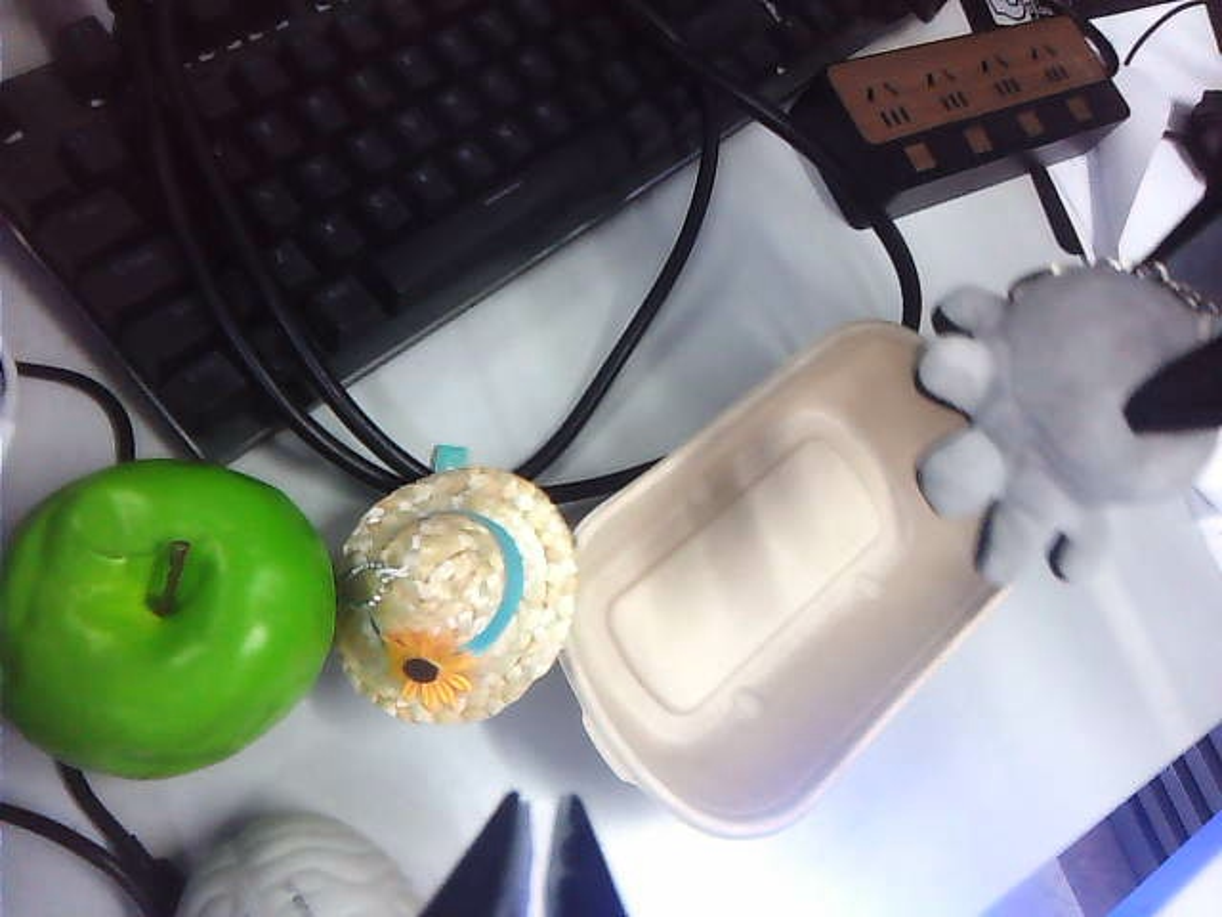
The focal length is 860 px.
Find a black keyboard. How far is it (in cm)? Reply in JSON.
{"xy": [413, 148], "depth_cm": 29.9}
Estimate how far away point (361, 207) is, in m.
0.29
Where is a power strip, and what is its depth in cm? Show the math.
Position in the image: (936, 123)
Endpoints: (936, 42), (984, 186)
Span in pixels = √((984 − 936)² + (186 − 42)²) = 152 px
Physical span ≈ 7.5 cm
Depth = focal length × physical span ÷ span in pixels = 860 × 7.5 ÷ 152 = 42.4 cm
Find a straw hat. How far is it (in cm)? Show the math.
Position in the image: (461, 568)
Endpoints: (457, 469), (457, 721)
Span in pixels = 721 − 469 = 252 px
Physical span ≈ 7.4 cm
Depth = focal length × physical span ÷ span in pixels = 860 × 7.4 ÷ 252 = 25.3 cm
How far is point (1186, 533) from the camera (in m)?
0.44
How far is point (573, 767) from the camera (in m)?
0.29
